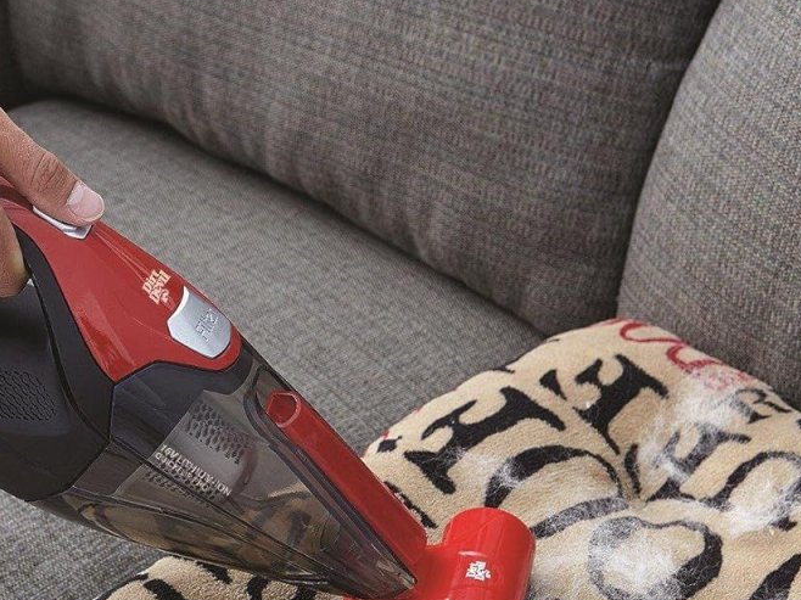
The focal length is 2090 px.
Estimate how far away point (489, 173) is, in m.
1.25
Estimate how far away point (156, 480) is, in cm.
94.4
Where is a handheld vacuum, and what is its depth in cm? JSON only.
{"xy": [178, 441], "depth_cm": 93.1}
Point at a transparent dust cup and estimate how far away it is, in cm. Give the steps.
Position in the image: (225, 484)
Edge pixels: (112, 424), (410, 584)
Size in pixels = sqrt((410 - 112)^2 + (584 - 424)^2) = 338 px
True size ≈ 15.5 cm
Distance = focal length * true size / size in pixels = 2090 * 15.5 / 338 = 95.8 cm
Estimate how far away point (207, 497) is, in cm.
94.8
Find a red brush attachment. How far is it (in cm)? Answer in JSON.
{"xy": [444, 576], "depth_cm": 99.4}
